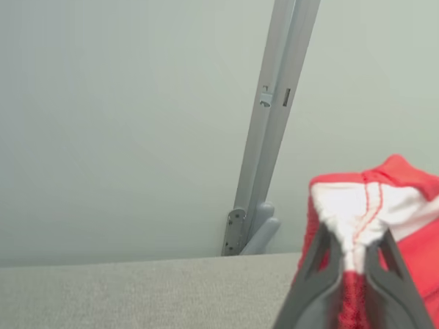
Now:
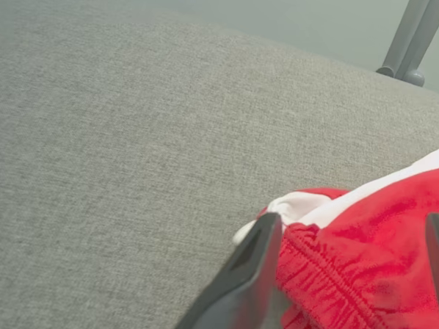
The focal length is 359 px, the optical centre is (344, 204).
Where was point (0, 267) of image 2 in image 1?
out of view
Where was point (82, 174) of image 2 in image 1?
out of view
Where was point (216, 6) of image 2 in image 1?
[59, 202]
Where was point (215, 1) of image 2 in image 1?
[57, 199]
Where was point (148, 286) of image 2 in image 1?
out of view
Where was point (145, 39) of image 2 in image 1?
out of view
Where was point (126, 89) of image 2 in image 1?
out of view
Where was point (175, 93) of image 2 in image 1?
out of view
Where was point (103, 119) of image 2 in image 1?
out of view
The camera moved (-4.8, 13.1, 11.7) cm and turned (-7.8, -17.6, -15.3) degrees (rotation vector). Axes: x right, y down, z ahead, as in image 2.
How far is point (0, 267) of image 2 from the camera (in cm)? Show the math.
Match in image 1: out of view, so can't triangulate
Estimated depth ≈ 13.2 cm
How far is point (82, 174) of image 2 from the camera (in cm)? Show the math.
Match in image 1: out of view, so can't triangulate
Estimated depth ≈ 16.7 cm
